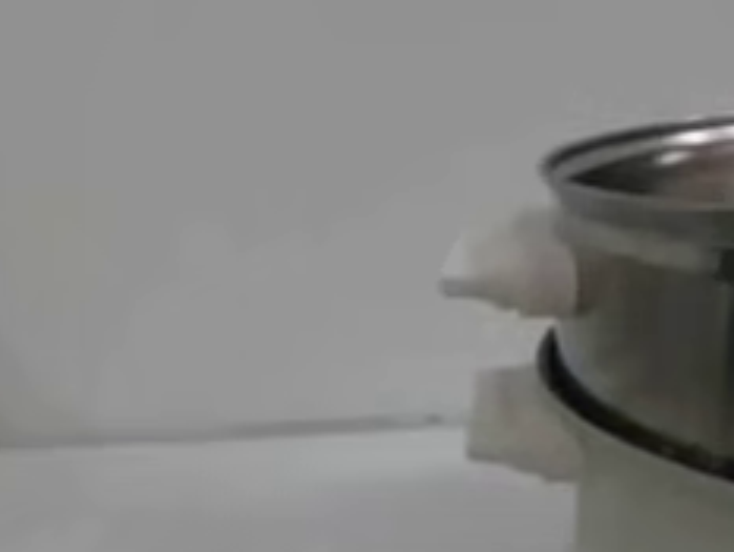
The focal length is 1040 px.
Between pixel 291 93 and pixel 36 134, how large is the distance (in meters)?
0.181

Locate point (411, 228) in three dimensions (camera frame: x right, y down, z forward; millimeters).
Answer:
(30, -31, 722)

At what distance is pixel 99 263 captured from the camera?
0.747 metres

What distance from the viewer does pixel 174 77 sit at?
2.340ft

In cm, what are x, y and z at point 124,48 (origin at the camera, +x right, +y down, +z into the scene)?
(-16.3, -15.0, 71.2)

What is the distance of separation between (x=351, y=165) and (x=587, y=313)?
39.6 cm

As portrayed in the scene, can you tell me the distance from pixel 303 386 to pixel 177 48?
248 millimetres

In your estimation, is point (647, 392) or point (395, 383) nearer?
point (647, 392)

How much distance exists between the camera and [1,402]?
0.778 m

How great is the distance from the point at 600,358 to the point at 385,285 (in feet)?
1.324

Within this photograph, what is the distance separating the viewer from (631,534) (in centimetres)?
33.2

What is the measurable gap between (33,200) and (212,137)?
139 millimetres

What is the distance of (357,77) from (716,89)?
232 millimetres

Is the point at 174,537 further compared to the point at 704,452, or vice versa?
the point at 174,537

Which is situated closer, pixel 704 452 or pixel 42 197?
pixel 704 452

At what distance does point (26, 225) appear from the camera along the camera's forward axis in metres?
0.745

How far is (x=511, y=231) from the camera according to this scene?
0.364 meters

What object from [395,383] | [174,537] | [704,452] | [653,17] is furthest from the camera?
[395,383]

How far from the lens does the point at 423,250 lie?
72.5 cm

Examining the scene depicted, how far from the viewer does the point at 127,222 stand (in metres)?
0.739

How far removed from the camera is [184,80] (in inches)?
28.07

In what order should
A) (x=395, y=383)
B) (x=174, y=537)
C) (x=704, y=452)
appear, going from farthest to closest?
(x=395, y=383) → (x=174, y=537) → (x=704, y=452)

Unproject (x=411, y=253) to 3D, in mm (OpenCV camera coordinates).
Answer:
(30, -14, 726)
